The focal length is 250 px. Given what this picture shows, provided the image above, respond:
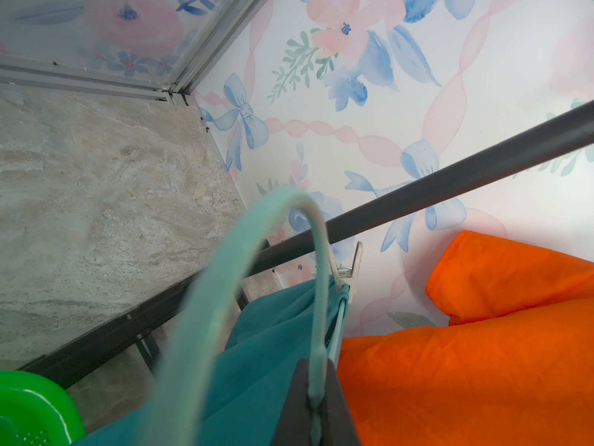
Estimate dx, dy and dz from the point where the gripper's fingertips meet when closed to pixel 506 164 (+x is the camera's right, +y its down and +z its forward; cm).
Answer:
(12.7, -8.7, 5.6)

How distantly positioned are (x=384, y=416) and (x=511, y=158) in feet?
1.00

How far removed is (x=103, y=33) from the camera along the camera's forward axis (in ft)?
1.36

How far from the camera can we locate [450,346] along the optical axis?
0.29m

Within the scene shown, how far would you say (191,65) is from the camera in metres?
0.53

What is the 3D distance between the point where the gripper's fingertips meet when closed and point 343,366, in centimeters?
33.5

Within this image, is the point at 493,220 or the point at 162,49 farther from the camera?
the point at 162,49

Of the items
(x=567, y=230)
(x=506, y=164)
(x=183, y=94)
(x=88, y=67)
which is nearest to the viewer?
(x=506, y=164)

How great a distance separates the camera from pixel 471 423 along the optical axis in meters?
0.25

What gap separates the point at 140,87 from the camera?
1.636 ft

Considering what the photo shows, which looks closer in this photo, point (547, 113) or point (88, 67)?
point (547, 113)

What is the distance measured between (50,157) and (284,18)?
1.300ft

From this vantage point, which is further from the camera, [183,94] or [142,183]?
[183,94]

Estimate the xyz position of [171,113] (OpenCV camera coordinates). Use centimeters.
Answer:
(-24.0, -19.8, 50.6)

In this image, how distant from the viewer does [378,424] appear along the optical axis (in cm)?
29.4

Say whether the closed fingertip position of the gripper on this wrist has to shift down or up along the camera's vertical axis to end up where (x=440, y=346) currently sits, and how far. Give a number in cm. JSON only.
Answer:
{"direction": "down", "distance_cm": 9.5}

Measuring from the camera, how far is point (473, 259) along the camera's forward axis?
13.20 inches

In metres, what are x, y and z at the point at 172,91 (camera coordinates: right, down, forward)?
(-0.257, -0.255, 0.544)

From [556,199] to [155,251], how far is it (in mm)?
589

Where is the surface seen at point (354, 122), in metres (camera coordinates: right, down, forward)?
(0.100, -0.161, 0.424)

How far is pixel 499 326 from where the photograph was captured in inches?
10.67

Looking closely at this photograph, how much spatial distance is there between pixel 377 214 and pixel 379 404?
25.5cm

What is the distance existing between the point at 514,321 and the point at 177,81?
2.258ft

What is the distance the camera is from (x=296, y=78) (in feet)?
1.49

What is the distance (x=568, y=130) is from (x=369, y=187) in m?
0.31

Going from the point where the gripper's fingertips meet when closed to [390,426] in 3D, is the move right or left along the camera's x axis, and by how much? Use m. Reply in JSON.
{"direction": "right", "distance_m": 0.105}

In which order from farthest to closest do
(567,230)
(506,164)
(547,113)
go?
(567,230) → (547,113) → (506,164)
